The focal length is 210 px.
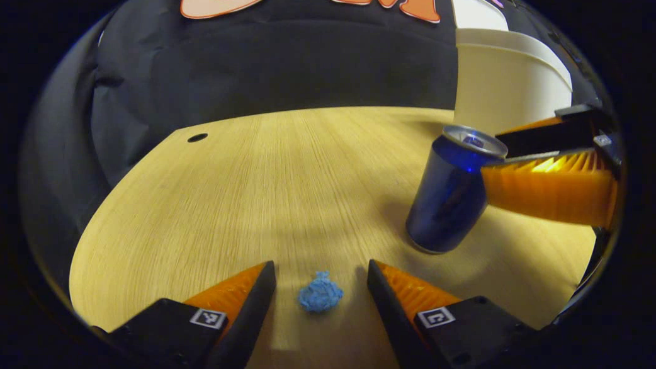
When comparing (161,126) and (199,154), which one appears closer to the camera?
(199,154)

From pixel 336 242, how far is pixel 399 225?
6.9 cm

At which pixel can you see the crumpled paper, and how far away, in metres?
(320,291), 0.125 metres

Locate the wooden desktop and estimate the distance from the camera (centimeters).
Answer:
(269,186), 25.2 centimeters

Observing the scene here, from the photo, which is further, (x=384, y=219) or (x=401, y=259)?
(x=384, y=219)

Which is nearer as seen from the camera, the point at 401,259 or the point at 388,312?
the point at 388,312

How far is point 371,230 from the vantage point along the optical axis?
19.0 cm

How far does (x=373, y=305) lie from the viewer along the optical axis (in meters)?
0.125

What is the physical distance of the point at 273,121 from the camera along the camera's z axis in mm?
467

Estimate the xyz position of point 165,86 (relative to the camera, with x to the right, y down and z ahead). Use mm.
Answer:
(-448, -312, 359)

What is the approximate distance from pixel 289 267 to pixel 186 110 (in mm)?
579

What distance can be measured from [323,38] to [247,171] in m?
0.451

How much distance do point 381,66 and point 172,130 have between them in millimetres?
683

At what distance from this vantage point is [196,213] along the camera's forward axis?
20.4 cm

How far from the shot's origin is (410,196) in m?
0.233

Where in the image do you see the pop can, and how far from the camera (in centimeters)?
[451,195], 12.5 centimeters

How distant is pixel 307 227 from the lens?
0.195m

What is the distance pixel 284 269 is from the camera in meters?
0.154

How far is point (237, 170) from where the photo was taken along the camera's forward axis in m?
0.285

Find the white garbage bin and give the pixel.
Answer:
[505,88]

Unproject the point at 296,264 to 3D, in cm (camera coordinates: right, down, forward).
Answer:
(-2.6, 7.7, 15.9)
